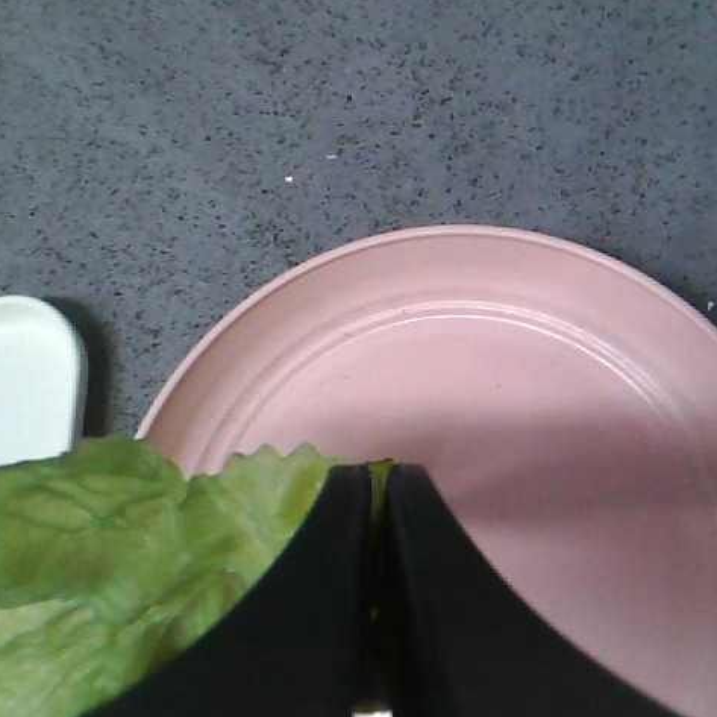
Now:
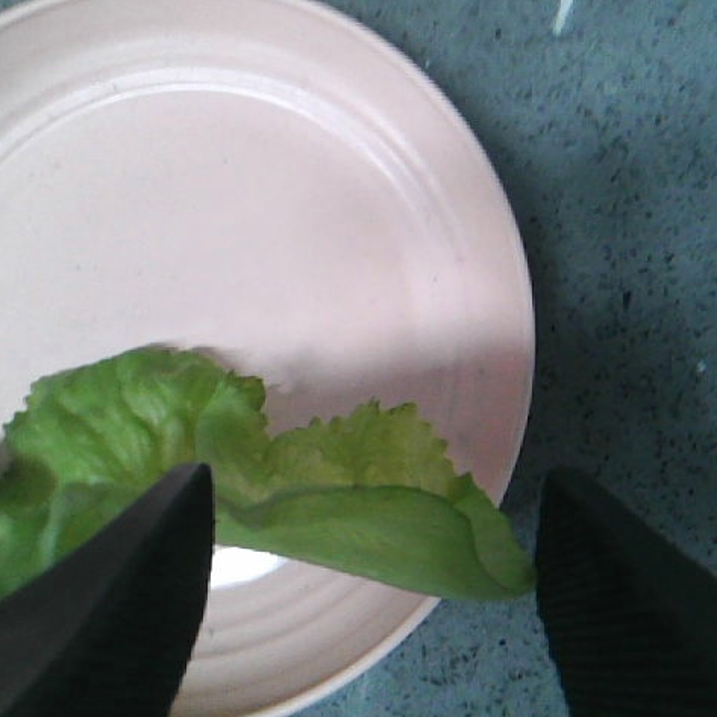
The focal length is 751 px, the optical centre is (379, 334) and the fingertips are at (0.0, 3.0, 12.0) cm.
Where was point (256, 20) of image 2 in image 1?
[542, 264]
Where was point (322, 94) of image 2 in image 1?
[600, 332]
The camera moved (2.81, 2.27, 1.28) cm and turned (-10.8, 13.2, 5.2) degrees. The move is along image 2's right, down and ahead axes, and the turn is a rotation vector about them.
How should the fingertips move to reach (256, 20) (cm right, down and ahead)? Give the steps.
In image 1: (542, 264)
Lens distortion: small
Corrected for the turn = (542, 264) rotated by (10.8, -13.2, -5.2) degrees = (355, 113)
Shift in x = 355 - 256 = 99 px
Pixels from centre = 355 - 379 = -24 px
Depth = (focal length * move right - pixels from centre * move ahead) / shift = (751 * 2.81 - (-24) * 1.28) / 99 = (2110.31 - (-30.72)) / 99 = 2141.03 / 99 = 21.6 cm
Right of the camera = (x - centre x) * depth / focal length = (256 - 379) * 21.6 / 751 = -3.5 cm
Down from the camera = (y - centre y) * depth / focal length = (20 - 334) * 21.6 / 751 = -9.0 cm
Offset = (right, down, depth) - fingertips = (-3.5, -9.0, 21.6) - (0.0, 3.0, 12.0) = (-3.5, -12.0, 9.6) cm
Between the fingers? no
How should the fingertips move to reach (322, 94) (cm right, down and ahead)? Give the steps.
In image 1: (600, 332)
Lens distortion: small
Corrected for the turn = (600, 332) rotated by (10.8, -13.2, -5.2) degrees = (416, 179)
Shift in x = 416 - 322 = 94 px
Pixels from centre = 416 - 379 = 37 px
Depth = (focal length * move right - pixels from centre * move ahead) / shift = (751 * 2.81 - 37 * 1.28) / 94 = (2110.31 - 47.36) / 94 = 2062.95 / 94 = 21.9 cm
Right of the camera = (x - centre x) * depth / focal length = (322 - 379) * 21.9 / 751 = -1.7 cm
Down from the camera = (y - centre y) * depth / focal length = (94 - 334) * 21.9 / 751 = -7.0 cm
Offset = (right, down, depth) - fingertips = (-1.7, -7.0, 21.9) - (0.0, 3.0, 12.0) = (-1.7, -10.0, 9.9) cm
Between the fingers? no
